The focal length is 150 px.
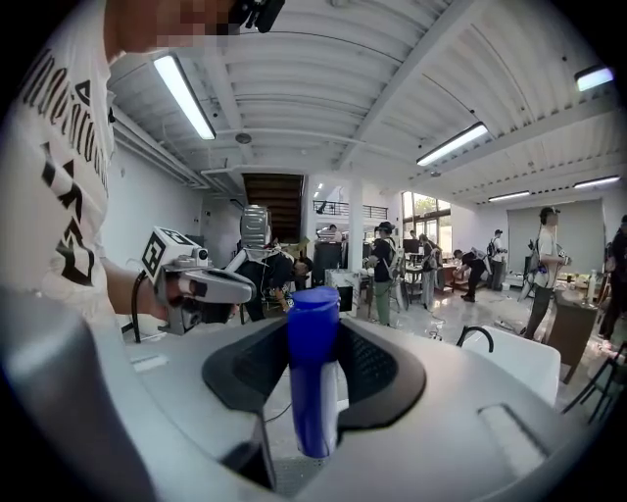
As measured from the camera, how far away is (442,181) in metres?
2.96

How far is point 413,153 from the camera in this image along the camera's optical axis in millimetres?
2107

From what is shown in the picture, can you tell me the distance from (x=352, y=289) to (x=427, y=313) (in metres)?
1.64

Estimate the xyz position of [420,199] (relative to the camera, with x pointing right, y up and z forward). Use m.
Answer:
(3.878, 1.831, 4.682)

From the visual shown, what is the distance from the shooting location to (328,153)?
2.46 m

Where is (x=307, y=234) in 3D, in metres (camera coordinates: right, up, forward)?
(-0.182, 0.291, 3.033)

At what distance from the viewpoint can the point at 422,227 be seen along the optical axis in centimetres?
466.5

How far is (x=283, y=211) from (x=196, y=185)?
2.27 m

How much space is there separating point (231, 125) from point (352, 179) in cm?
233.0

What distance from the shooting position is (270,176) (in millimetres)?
3027

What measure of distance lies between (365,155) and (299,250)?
2.17 m

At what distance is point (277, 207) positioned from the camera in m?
3.79

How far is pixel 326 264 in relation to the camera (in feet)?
9.98

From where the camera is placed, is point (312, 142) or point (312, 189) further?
point (312, 189)

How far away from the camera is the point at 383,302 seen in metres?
1.99

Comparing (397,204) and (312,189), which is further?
(397,204)

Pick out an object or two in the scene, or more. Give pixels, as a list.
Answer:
- blue bottle (313,376)

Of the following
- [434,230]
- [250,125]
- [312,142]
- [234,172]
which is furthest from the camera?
[434,230]
